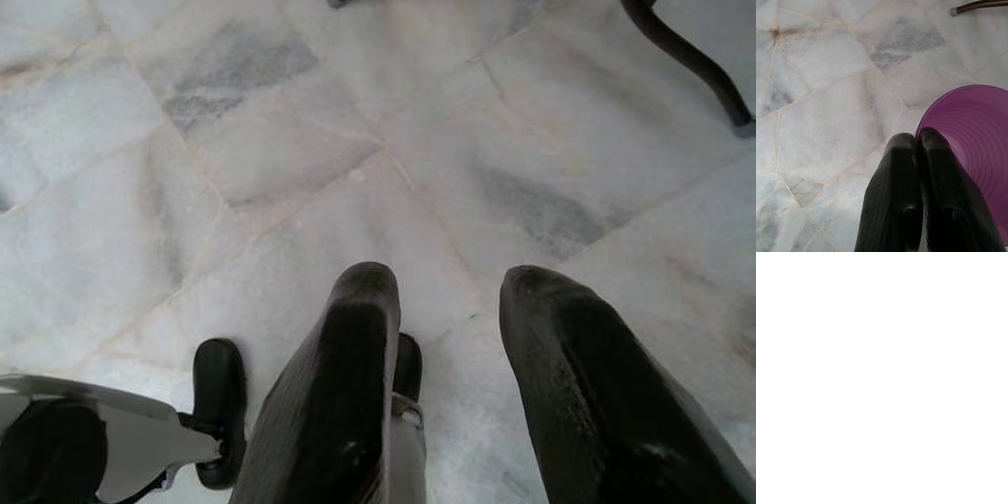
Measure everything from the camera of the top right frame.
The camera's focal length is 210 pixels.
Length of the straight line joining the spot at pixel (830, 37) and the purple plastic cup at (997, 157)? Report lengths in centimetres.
79.3 cm
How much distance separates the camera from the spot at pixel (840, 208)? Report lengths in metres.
0.687 m
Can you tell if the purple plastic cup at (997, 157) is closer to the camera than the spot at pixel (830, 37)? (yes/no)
yes
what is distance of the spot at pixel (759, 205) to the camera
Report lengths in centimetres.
71.8 cm
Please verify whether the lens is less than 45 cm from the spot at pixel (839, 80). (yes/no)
no
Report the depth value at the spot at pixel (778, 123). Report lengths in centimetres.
75.3 cm
